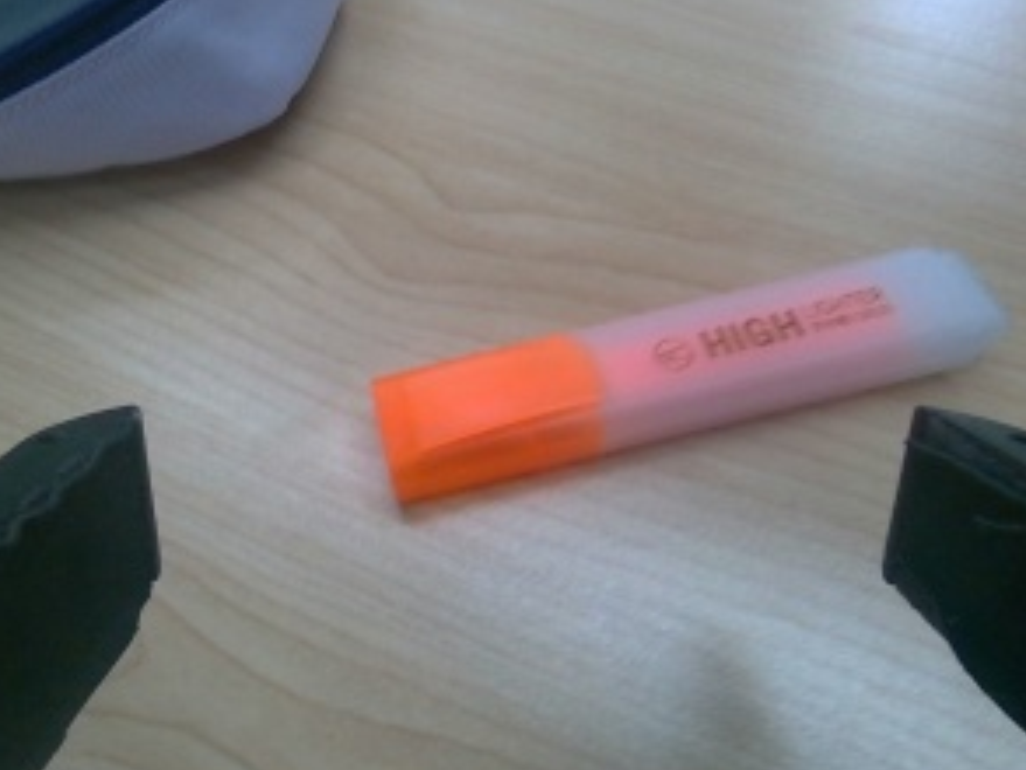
What length does the highlighter have?
(a) 18.2 centimeters
(b) 11.9 centimeters
(c) 27.7 centimeters

(b) 11.9 centimeters

